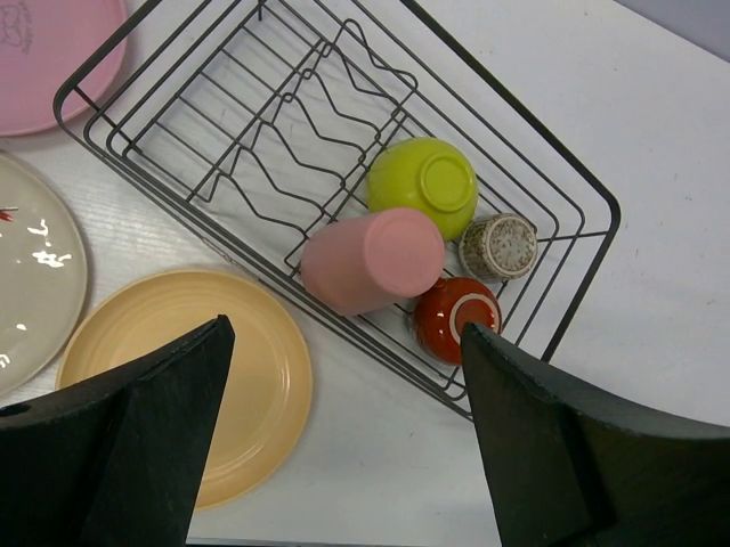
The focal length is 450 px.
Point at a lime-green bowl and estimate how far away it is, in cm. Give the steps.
Pixel: (422, 173)
Opposite edges: (374, 163), (476, 203)
Size in the image = √((476 - 374)² + (203 - 163)²) = 110 px
Real size ≈ 10.1 cm
Distance = focal length × real size / size in the image = 450 × 10.1 / 110 = 41.3 cm
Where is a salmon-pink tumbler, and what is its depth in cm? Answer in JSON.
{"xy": [368, 262], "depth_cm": 28.7}
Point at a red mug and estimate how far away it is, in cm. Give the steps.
Pixel: (457, 301)
Opposite edges: (421, 345), (489, 290)
Size in the image = √((489 - 421)² + (345 - 290)²) = 87 px
Real size ≈ 7.8 cm
Distance = focal length × real size / size in the image = 450 × 7.8 / 87 = 40.3 cm
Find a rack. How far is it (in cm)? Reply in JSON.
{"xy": [252, 131], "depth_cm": 42.1}
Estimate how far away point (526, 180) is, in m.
0.52
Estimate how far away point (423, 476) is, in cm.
45.7
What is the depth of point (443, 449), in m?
0.47
